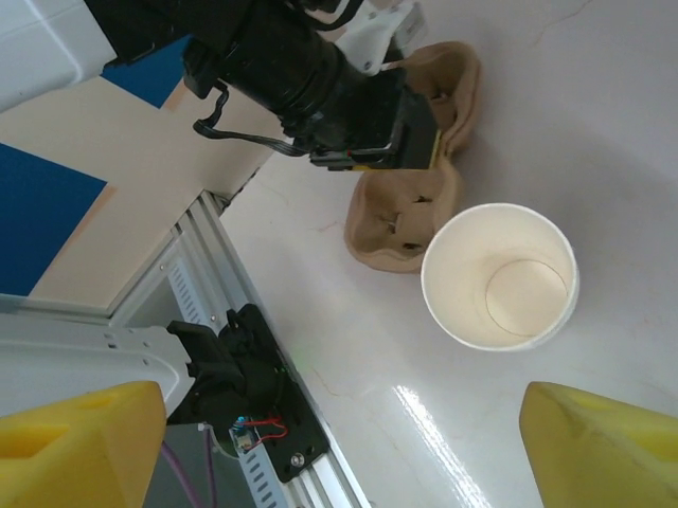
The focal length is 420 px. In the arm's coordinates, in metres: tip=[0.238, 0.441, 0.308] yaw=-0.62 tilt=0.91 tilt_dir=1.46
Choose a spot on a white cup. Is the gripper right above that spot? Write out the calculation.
White cup: pixel (500, 274)
Where the gripper would land: (537, 387)
Gap right in the image ≈ -0.014 m
Gap up in the image ≈ 0.088 m
Image right, in the arm's axes = (cos(yaw), sin(yaw)) = (cos(-0.62), sin(-0.62)) = (0.814, -0.581)
Image up, in the arm's axes = (-sin(yaw), cos(yaw)) = (0.581, 0.814)
Move = gap right · image right + gap up · image up = -0.014 · (0.814, -0.581) + 0.088 · (0.581, 0.814) = (0.040, 0.080) m
Target = tip + move = (0.238, 0.441) + (0.040, 0.080) = (0.278, 0.521) m
Length of the move = √(0.040² + 0.080²) = 0.089 m
Lined up (within 0.02 m)? 0.089 ≥ 0.02, so no
